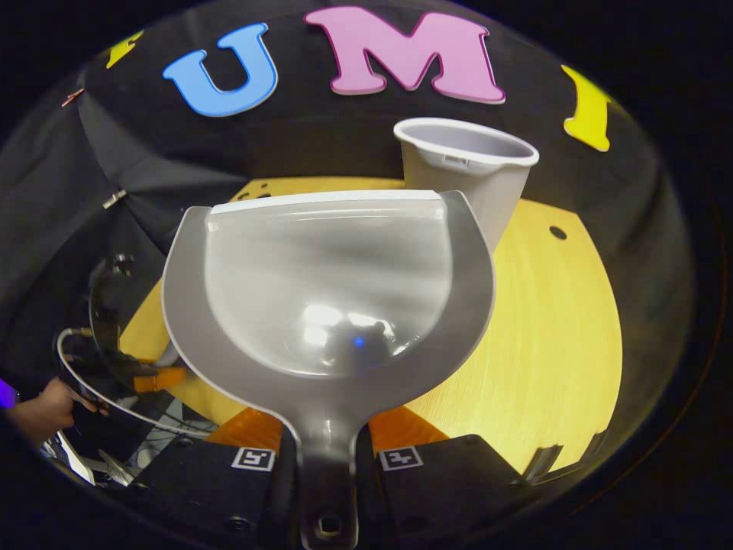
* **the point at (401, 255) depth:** 166 millimeters
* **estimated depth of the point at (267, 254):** 158 millimeters
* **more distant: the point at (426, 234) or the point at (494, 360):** the point at (494, 360)
